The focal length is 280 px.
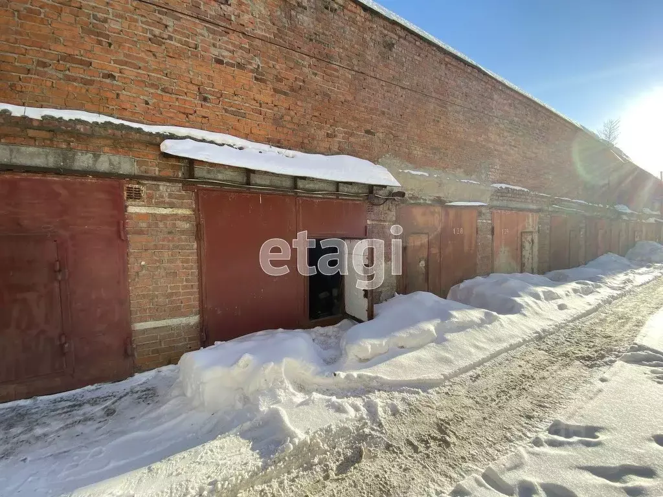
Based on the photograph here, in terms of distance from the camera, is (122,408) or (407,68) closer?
(122,408)

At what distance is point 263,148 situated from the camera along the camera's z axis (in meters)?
4.14

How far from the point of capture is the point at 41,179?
297 cm

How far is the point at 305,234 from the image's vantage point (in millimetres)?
4609

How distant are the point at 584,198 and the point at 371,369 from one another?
46.8 feet

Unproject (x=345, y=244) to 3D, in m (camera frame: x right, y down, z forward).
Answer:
(0.26, -0.07, 5.26)

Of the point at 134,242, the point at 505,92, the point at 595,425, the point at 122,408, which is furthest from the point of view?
the point at 505,92

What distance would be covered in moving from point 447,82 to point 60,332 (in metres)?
8.33

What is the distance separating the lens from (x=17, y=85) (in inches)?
114

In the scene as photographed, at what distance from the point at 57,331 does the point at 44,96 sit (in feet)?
8.40

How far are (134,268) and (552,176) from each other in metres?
12.5

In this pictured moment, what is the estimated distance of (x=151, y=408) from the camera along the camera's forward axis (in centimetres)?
288

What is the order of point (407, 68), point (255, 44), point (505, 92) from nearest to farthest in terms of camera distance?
1. point (255, 44)
2. point (407, 68)
3. point (505, 92)

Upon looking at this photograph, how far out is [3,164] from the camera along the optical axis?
9.23 feet

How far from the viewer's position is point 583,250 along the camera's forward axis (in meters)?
11.9

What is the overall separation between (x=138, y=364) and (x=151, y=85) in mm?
3527

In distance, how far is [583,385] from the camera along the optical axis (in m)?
3.04

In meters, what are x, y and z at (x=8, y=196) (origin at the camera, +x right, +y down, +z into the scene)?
(-3.34, -0.54, 2.86)

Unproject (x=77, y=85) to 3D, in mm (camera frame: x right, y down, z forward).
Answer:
(-2864, -1843, 3117)

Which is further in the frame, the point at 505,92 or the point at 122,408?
the point at 505,92

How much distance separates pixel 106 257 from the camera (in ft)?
10.7

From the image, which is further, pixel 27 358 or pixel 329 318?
pixel 329 318

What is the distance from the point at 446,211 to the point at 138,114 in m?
6.18
